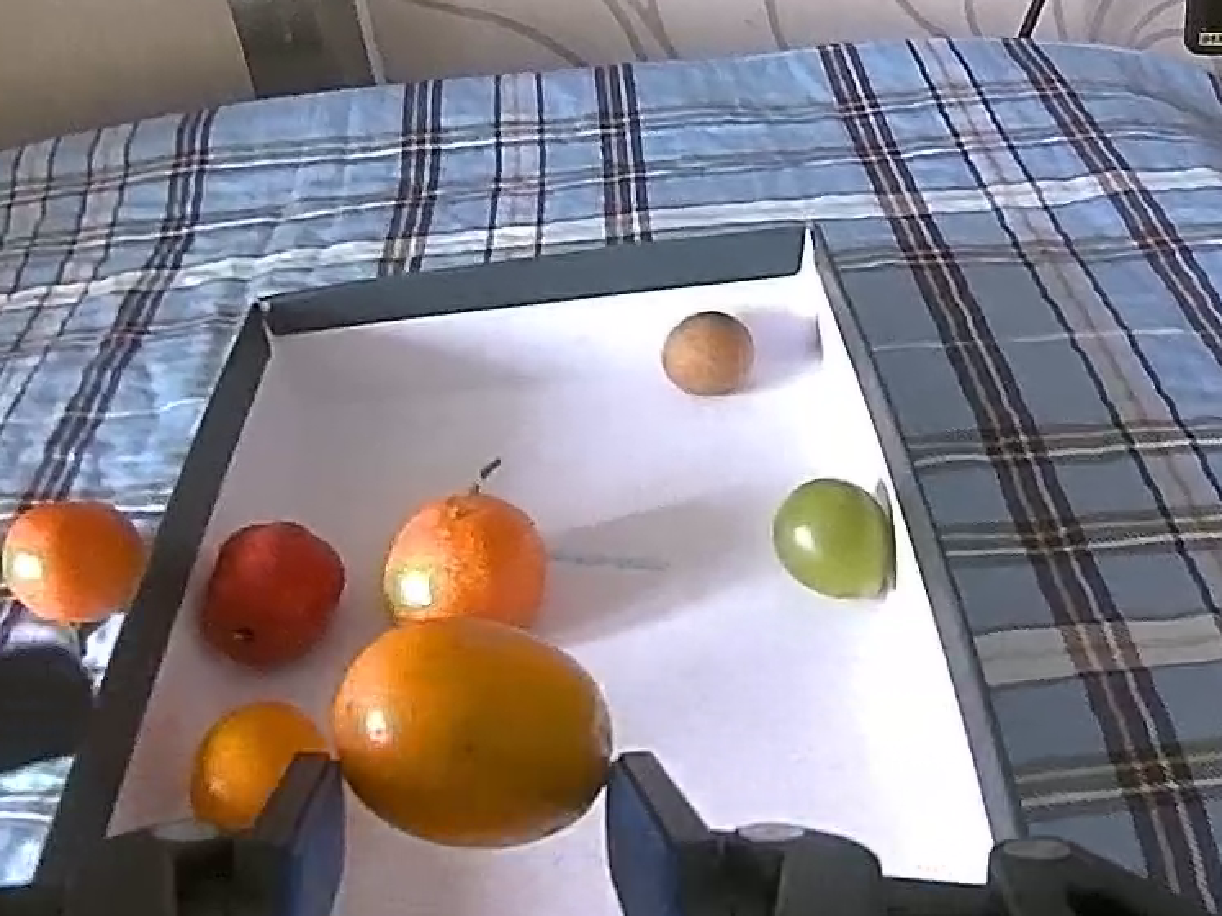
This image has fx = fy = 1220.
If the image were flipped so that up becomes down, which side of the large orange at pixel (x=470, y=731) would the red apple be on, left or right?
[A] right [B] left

B

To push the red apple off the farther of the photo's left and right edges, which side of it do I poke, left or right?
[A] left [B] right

A

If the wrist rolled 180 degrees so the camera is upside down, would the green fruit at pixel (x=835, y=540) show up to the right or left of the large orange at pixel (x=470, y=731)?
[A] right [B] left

B

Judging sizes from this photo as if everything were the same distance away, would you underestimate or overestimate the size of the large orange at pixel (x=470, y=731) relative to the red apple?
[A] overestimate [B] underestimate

A

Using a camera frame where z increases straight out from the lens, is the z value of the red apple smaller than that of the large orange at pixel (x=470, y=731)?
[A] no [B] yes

A

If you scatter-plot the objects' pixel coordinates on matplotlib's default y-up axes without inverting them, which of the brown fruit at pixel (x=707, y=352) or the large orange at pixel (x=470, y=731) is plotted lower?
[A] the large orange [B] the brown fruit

B

